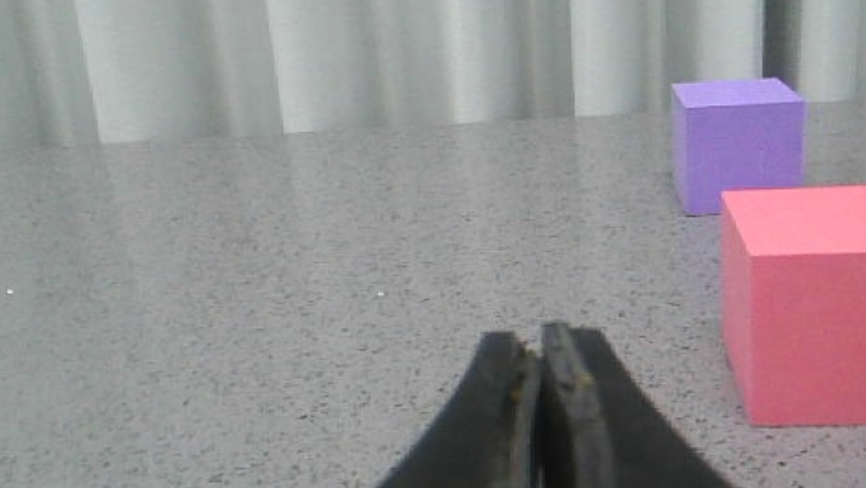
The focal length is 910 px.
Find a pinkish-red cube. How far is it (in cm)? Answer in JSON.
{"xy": [835, 271], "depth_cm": 27.7}
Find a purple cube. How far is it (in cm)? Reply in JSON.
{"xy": [735, 127], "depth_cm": 47.0}
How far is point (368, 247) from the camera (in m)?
0.471
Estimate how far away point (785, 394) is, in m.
0.291
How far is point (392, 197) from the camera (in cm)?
54.9
